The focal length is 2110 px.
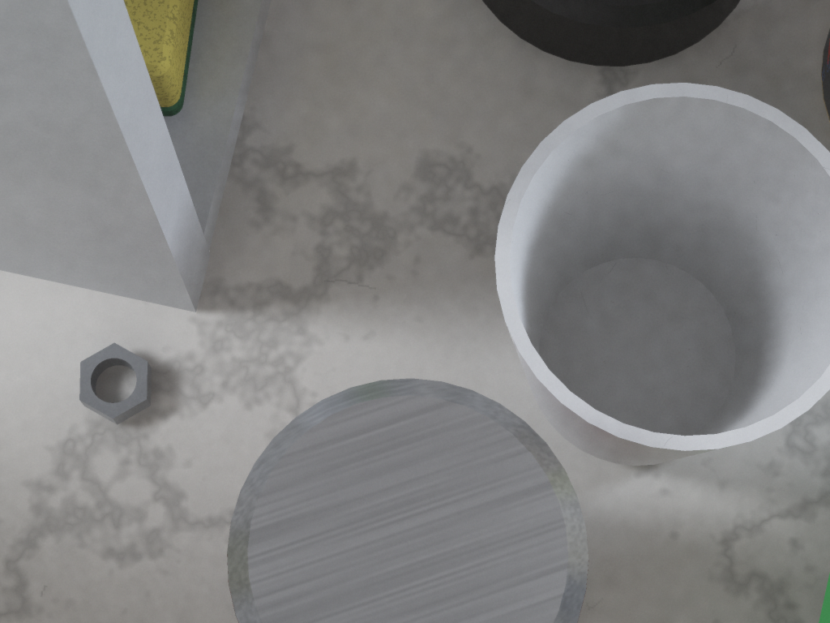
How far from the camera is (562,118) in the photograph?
52.8 centimetres

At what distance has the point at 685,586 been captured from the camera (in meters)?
0.50

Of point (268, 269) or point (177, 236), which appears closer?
point (177, 236)

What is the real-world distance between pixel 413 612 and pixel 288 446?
0.04 meters

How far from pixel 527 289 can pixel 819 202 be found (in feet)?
0.22

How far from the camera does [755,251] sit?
48.0 cm

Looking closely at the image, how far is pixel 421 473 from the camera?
1.262 ft

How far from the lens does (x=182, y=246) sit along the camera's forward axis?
0.47 metres

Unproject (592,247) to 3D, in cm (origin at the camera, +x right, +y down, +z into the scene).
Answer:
(4.2, -1.5, 50.3)

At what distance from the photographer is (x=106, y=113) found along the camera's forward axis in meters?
0.37

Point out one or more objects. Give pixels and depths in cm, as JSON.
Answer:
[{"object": "nut", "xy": [105, 362], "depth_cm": 50.7}]

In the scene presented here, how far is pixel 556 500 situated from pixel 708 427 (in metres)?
0.12

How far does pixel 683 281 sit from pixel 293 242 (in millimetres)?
96

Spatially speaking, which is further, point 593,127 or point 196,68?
point 196,68

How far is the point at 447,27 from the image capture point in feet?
1.75

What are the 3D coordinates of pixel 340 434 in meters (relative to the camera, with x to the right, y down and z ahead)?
(-0.014, 0.022, 0.386)

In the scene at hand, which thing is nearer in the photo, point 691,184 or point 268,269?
point 691,184

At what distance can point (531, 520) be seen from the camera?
0.38m
